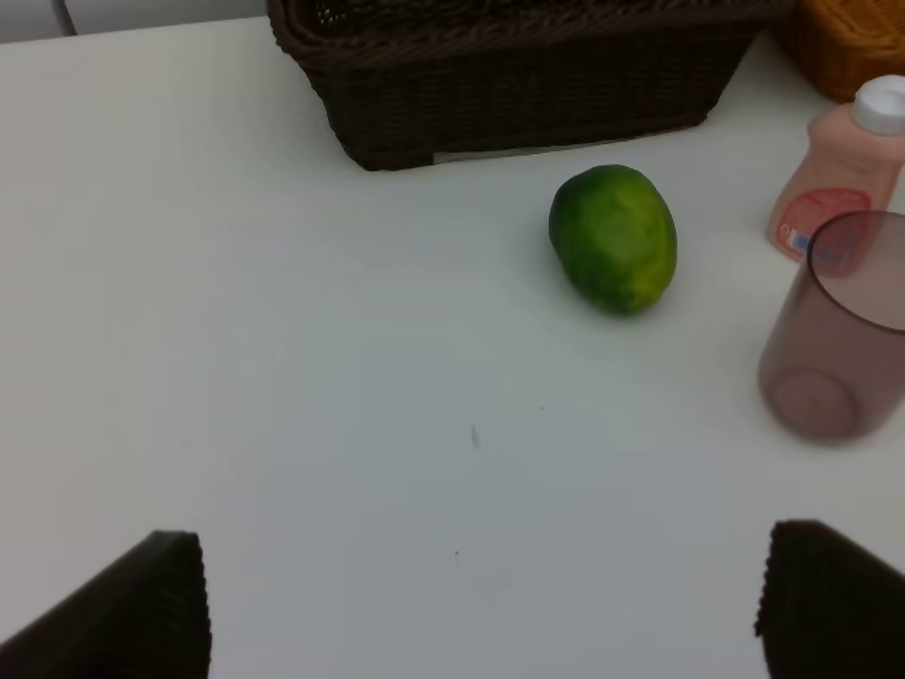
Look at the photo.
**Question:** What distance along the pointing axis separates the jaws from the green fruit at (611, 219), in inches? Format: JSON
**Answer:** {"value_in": 12.9}

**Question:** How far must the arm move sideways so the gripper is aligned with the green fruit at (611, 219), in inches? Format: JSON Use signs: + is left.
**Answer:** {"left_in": -3.0}

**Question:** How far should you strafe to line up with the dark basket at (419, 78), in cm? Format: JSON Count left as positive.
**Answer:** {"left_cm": 2.3}

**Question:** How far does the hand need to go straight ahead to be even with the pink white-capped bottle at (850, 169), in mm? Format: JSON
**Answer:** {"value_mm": 327}

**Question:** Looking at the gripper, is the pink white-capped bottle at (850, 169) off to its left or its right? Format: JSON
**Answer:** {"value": "right"}

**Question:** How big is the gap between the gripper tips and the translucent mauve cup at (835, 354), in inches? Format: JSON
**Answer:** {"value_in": 11.7}

